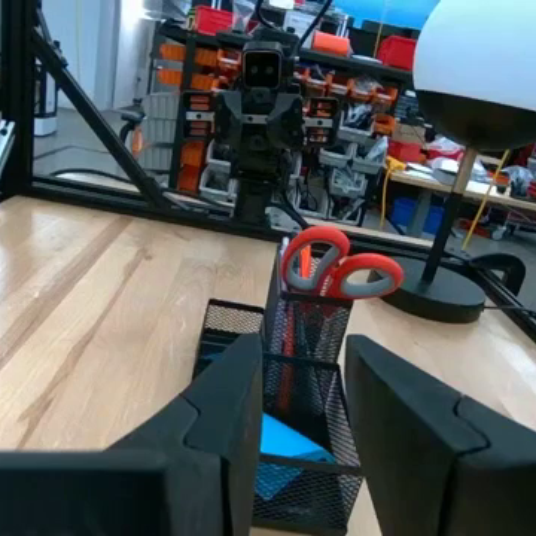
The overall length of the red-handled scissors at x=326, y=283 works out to eighty-two millimetres.
